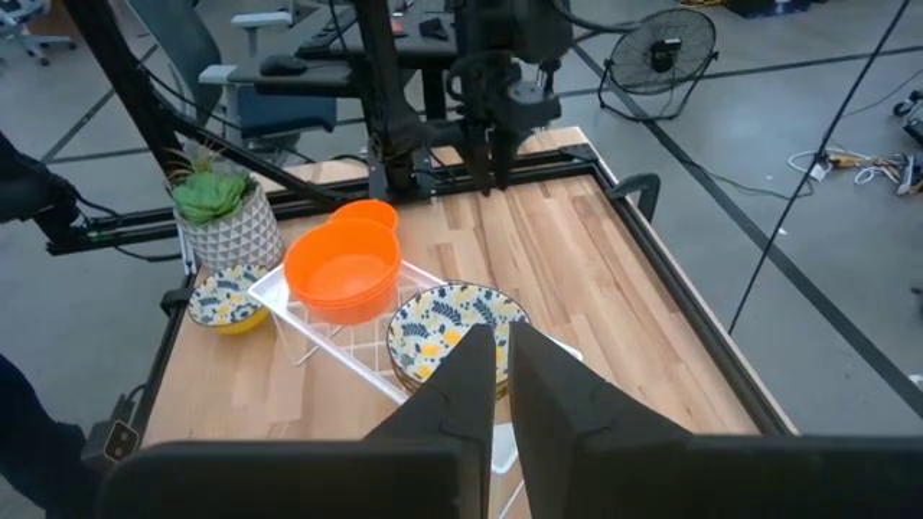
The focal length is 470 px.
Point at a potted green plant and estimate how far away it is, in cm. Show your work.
Location: (222, 209)
Edges: (195, 155), (249, 263)
Span in the image = sqrt((249 - 195)^2 + (263 - 155)^2) = 121 px
Real span: about 17.9 cm
Depth = focal length * real span / span in the image = 470 * 17.9 / 121 = 69.5 cm
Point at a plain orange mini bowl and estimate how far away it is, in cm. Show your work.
Location: (341, 268)
Edges: (284, 271), (398, 271)
Span in the image = 398 - 284 = 114 px
Real span: about 11.6 cm
Depth = focal length * real span / span in the image = 470 * 11.6 / 114 = 47.8 cm
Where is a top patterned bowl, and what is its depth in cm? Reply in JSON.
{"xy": [434, 319], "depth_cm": 43.2}
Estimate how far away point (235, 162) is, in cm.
76.5
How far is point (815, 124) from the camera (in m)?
2.612
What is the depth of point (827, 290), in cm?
177.2
